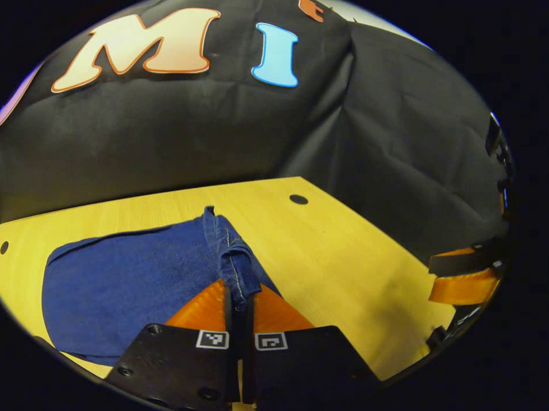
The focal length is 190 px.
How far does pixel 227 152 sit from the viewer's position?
0.450 m

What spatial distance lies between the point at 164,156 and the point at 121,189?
14.2 cm

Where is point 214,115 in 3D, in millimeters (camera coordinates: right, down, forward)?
(-129, -239, 363)

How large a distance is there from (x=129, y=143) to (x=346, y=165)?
705 mm

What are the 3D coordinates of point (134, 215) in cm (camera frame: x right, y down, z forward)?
(-28.7, 2.2, 30.1)

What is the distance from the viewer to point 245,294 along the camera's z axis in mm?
114

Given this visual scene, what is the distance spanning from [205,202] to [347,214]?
364mm

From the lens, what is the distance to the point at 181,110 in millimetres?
308

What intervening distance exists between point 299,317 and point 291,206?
1.267 feet

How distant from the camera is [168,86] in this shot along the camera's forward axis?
25.4 cm

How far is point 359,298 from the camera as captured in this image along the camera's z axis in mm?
239

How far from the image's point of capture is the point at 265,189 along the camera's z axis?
0.519 m

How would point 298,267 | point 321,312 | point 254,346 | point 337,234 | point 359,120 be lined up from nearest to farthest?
point 254,346
point 321,312
point 298,267
point 337,234
point 359,120

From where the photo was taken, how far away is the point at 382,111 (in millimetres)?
506

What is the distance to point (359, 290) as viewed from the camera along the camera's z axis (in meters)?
0.256

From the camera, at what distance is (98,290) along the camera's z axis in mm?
117

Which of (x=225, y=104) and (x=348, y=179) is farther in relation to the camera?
(x=348, y=179)

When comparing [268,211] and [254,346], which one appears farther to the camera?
[268,211]

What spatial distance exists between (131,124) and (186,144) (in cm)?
14.2

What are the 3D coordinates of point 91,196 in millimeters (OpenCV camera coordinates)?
(-428, -31, 274)

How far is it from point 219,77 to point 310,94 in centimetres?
31.4

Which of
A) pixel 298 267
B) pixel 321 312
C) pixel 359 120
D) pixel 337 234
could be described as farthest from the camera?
pixel 359 120
